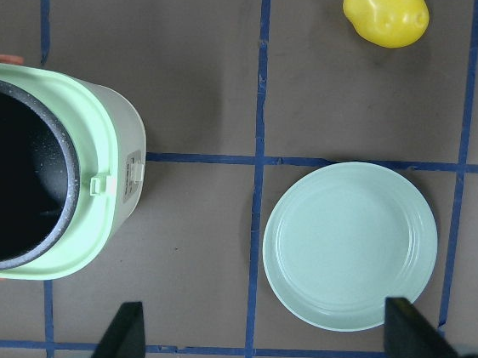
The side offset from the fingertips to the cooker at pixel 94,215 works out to 11.6 cm left.
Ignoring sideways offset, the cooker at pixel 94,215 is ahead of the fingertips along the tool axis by 13.8 cm.
